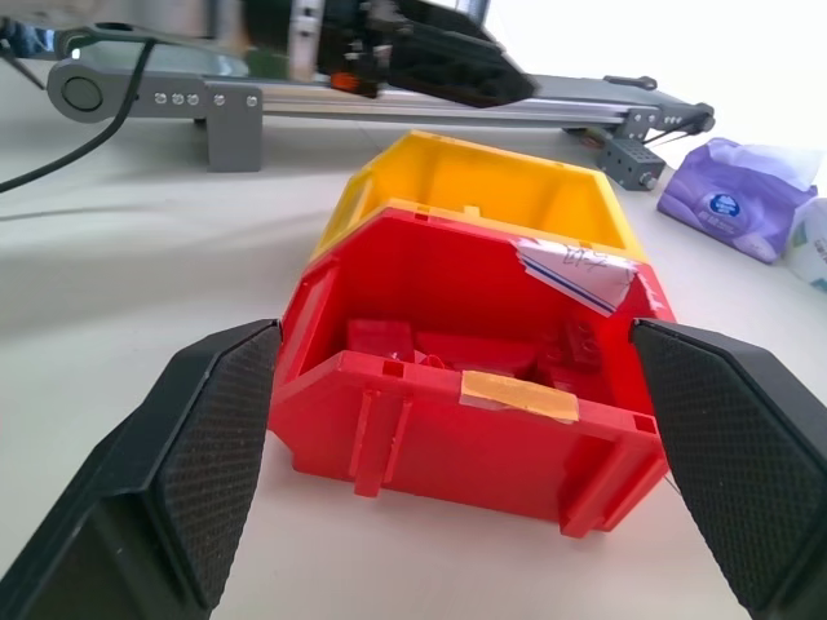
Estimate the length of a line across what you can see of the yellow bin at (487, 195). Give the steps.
Real size ≈ 17.8 cm
Endpoints: (342, 194), (615, 197)
Apparent size = √((615 - 342)² + (197 - 194)²) = 273 px
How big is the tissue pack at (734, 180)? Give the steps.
Real size ≈ 10.6 cm
Endpoints: (686, 156), (793, 210)
Apparent size = √((793 - 686)² + (210 - 156)²) = 120 px
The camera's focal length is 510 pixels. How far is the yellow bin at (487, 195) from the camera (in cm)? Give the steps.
Depth = focal length · real size / apparent size = 510 · 17.8 / 273 = 33.3 cm
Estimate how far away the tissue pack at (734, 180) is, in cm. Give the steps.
Depth = focal length · real size / apparent size = 510 · 10.6 / 120 = 45.0 cm
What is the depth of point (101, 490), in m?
0.055
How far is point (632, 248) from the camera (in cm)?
26.5
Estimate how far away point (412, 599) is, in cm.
17.6
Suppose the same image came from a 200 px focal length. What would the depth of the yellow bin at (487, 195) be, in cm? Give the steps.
Depth = focal length · real size / apparent size = 200 · 17.8 / 273 = 13.0 cm
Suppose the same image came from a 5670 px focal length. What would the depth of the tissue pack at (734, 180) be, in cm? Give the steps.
Depth = focal length · real size / apparent size = 5670 · 10.6 / 120 = 500.9 cm
